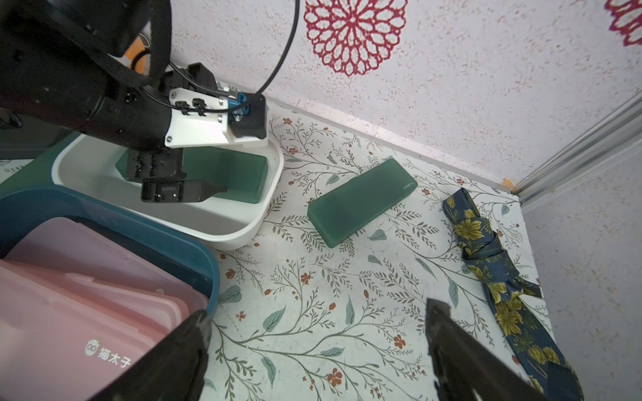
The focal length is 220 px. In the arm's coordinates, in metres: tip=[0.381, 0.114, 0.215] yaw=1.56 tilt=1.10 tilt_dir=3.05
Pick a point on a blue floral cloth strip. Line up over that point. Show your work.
Blue floral cloth strip: at (487, 250)
Spot straight below the gripper: (289, 353)
Offset right in the picture: about 0.277 m
Offset up in the picture: about 0.123 m
Picture right, in the arm's axes = (cos(yaw), sin(yaw)) = (cos(1.56), sin(1.56)) = (0.011, 1.000)
Picture up, in the arm's axes = (-sin(yaw), cos(yaw)) = (-1.000, 0.011)
Move = offset right * picture right + offset up * picture up = 0.277 * (0.011, 1.000) + 0.123 * (-1.000, 0.011) = (-0.120, 0.278) m
Goal = tip + move = (0.381, 0.114) + (-0.120, 0.278) = (0.261, 0.392) m
Distance to move = sqrt((-0.120)^2 + 0.278^2) = 0.303 m
Already lined up (within 0.02 m)? 0.303 >= 0.02, so no
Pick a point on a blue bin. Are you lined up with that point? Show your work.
Blue bin: at (139, 222)
Spot straight below the gripper: (289, 353)
Offset right in the picture: about -0.173 m
Offset up in the picture: about 0.101 m
Picture right, in the arm's axes = (cos(yaw), sin(yaw)) = (cos(1.56), sin(1.56)) = (0.011, 1.000)
Picture up, in the arm's axes = (-sin(yaw), cos(yaw)) = (-1.000, 0.011)
Move = offset right * picture right + offset up * picture up = -0.173 * (0.011, 1.000) + 0.101 * (-1.000, 0.011) = (-0.103, -0.172) m
Goal = tip + move = (0.381, 0.114) + (-0.103, -0.172) = (0.278, -0.058) m
Distance to move = sqrt((-0.103)^2 + (-0.172)^2) = 0.200 m
Lined up (within 0.02 m)? 0.200 >= 0.02, so no
